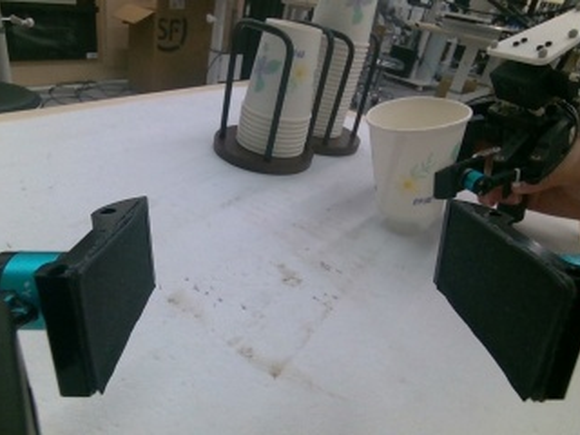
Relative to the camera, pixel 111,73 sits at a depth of 266.2cm.
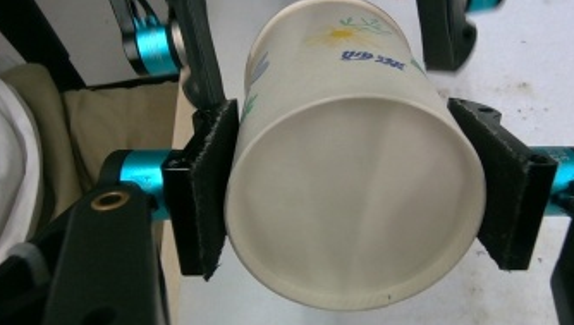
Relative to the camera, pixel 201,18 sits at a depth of 11.1cm.
